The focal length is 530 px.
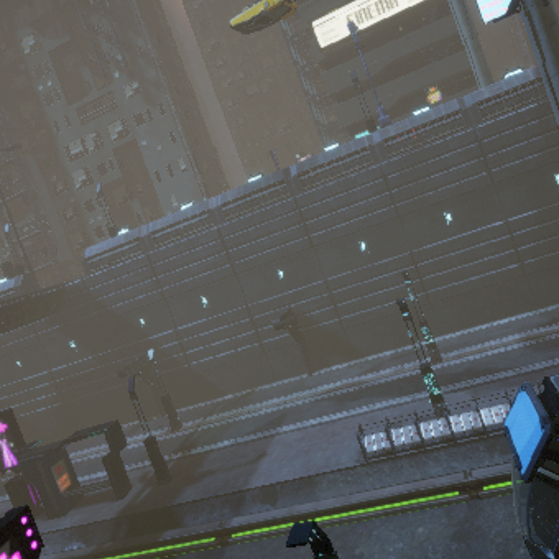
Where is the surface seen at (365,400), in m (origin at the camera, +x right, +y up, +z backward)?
(4.59, -6.39, -28.68)

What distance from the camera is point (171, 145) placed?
5193 cm

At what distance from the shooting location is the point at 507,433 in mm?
12752

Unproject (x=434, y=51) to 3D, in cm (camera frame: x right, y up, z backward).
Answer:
(1298, 1918, -4337)

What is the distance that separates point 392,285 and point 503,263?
274 inches

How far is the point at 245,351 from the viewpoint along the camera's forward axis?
126 ft

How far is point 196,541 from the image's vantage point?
73.8 ft

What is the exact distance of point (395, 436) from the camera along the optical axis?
22.1 m

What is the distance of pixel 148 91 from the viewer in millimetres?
51518

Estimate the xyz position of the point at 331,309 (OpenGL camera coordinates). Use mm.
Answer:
(3503, -1980, -36218)

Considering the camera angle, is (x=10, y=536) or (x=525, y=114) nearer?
(x=10, y=536)

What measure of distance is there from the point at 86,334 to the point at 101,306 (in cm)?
290

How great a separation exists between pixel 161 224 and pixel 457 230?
20853mm

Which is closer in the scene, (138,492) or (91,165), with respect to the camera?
(138,492)

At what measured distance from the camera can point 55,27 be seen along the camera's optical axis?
173 feet

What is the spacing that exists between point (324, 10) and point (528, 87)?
20165mm

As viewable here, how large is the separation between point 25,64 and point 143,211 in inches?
783

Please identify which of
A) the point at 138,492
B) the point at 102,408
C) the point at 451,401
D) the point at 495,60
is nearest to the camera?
the point at 451,401

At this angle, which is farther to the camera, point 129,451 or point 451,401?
point 129,451

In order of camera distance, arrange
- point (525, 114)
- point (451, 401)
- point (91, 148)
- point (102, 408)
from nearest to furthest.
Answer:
point (451, 401)
point (525, 114)
point (102, 408)
point (91, 148)

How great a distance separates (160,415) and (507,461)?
27627 millimetres

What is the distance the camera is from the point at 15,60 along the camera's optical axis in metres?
54.5

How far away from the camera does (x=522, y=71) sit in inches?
1280
